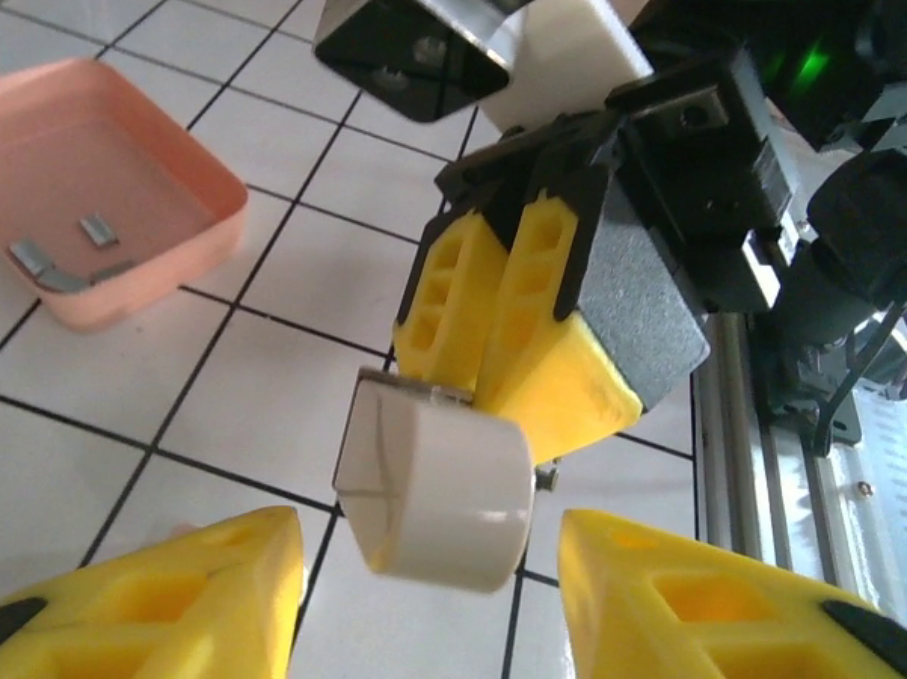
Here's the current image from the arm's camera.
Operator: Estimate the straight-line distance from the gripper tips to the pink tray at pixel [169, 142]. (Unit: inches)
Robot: around 14.8 in
